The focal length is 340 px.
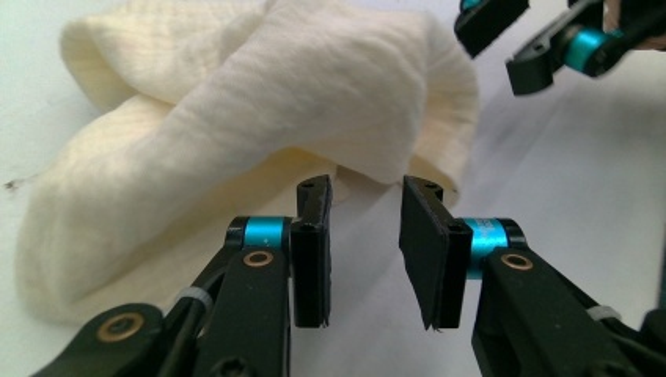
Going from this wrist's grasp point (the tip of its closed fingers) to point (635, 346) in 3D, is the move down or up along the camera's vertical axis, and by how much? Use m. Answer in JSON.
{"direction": "down", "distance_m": 0.018}

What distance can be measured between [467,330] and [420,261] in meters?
0.07

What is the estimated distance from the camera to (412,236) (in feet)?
0.30

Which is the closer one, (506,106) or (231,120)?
(231,120)

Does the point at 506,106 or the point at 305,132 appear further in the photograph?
the point at 506,106

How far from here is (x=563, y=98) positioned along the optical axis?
229 mm

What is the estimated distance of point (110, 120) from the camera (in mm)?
118

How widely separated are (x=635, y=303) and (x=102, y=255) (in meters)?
0.22

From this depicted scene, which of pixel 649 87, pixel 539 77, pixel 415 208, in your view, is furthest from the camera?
pixel 649 87

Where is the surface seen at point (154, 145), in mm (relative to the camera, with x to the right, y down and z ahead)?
(-60, -14, 114)

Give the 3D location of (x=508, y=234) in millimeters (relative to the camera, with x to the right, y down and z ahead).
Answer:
(40, 11, 78)

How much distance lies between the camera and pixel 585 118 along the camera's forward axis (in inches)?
8.57

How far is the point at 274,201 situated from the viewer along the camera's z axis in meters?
0.14

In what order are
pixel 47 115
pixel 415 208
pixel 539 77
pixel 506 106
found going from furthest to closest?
pixel 506 106
pixel 47 115
pixel 539 77
pixel 415 208

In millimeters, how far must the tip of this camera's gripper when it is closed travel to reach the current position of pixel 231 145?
50

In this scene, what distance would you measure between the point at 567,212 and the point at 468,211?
0.05m

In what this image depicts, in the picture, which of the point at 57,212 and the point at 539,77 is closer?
the point at 57,212

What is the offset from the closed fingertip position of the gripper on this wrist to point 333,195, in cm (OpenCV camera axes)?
(-0.9, -0.4, 5.3)

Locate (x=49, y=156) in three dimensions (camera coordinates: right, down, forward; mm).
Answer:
(-140, -16, 167)

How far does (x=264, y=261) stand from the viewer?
69 mm

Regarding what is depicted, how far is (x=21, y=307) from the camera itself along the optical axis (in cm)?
12.6

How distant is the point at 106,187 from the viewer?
0.11 m

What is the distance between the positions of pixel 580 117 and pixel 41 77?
0.33 metres

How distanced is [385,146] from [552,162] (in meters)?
0.12

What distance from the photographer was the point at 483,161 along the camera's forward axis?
18.8cm

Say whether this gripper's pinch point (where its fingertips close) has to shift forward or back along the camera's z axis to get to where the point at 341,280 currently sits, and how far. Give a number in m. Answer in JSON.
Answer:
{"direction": "forward", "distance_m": 0.028}

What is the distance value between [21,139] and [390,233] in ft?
0.62
